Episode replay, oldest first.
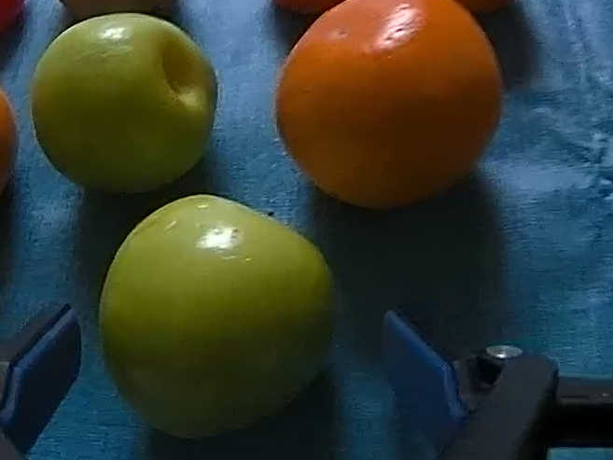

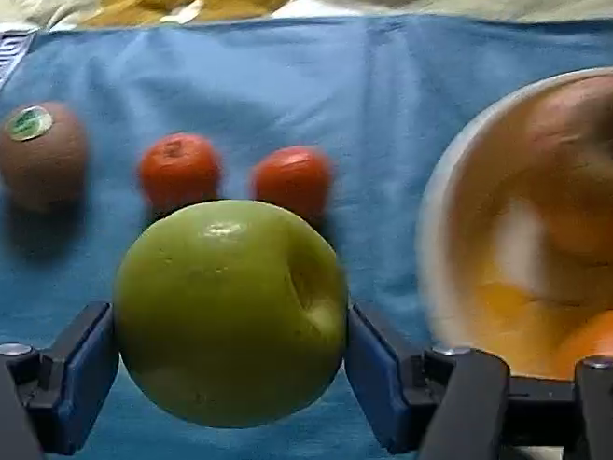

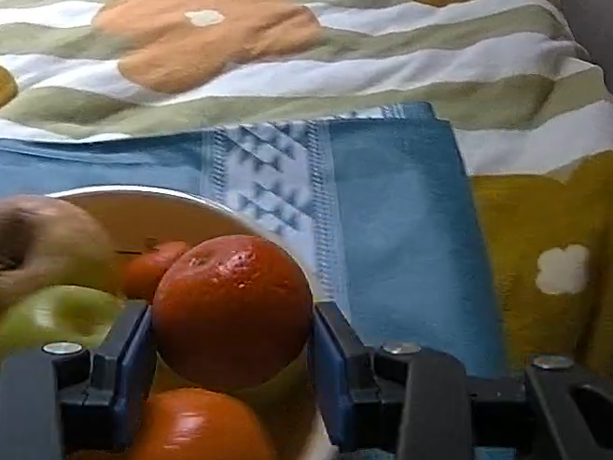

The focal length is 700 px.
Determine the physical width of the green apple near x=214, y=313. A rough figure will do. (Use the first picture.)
0.05 m
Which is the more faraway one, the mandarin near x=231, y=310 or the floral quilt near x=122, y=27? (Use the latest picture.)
the floral quilt
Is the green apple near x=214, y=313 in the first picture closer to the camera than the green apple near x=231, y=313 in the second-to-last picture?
nope
